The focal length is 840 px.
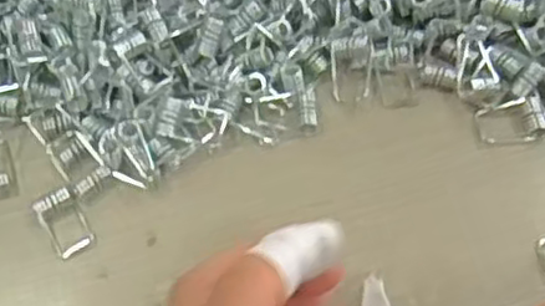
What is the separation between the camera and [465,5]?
0.30 meters

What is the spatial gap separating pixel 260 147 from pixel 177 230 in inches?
1.62

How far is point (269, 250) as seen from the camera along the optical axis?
21.5 cm

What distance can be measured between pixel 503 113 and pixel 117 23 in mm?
142

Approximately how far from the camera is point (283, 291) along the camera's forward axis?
8.21 inches

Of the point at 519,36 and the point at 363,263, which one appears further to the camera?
the point at 519,36

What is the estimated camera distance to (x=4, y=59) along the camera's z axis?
0.30 m

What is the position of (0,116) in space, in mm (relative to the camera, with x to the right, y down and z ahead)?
(-97, -13, 295)

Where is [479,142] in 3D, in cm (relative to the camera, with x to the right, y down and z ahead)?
(7.1, -0.4, 29.0)

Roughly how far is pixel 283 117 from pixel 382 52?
0.04m

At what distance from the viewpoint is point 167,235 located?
278 millimetres

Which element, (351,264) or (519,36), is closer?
(351,264)

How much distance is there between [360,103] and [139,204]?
8.6 centimetres

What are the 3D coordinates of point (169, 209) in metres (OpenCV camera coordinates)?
(-0.035, 0.019, 0.282)

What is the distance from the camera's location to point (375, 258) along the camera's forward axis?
272mm

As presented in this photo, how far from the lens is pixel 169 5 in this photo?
11.77 inches

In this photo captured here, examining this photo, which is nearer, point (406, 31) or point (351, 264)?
point (351, 264)

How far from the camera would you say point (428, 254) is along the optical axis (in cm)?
27.1

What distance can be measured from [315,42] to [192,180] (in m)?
0.07

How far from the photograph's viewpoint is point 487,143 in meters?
0.29
